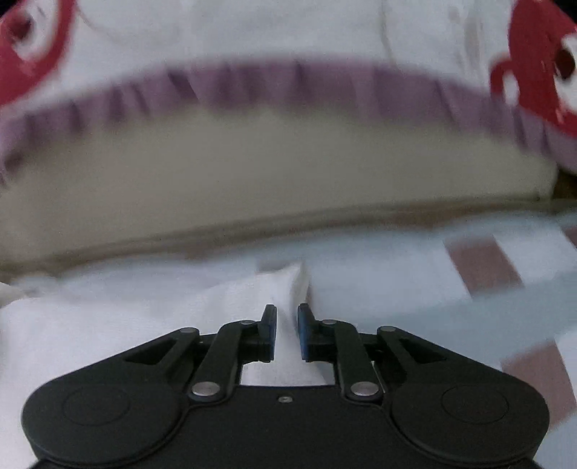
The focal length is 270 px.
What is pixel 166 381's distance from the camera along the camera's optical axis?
2.35 inches

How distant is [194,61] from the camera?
17.2cm

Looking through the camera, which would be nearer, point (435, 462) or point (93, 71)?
point (435, 462)

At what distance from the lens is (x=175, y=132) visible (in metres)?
0.218

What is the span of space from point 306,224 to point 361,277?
0.089m

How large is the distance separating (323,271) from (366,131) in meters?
0.130

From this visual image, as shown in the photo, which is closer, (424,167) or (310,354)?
(310,354)

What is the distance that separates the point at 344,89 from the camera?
0.606 feet

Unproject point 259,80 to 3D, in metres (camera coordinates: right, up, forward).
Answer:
(-0.019, 0.139, 0.186)

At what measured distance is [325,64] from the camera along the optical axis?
171 millimetres

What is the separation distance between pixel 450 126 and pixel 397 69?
0.080m

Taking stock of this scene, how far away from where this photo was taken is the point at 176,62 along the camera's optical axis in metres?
0.171

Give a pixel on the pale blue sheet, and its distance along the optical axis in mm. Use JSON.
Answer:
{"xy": [396, 274], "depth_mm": 214}

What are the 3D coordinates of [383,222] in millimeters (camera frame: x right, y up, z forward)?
(103, 32, 263)

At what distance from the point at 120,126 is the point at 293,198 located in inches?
7.45

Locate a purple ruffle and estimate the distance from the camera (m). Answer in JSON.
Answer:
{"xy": [288, 83], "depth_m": 0.186}

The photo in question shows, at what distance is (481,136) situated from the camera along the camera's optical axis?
20.4cm

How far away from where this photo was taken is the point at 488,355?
141 millimetres

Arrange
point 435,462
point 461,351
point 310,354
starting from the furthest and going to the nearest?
point 461,351 > point 310,354 > point 435,462
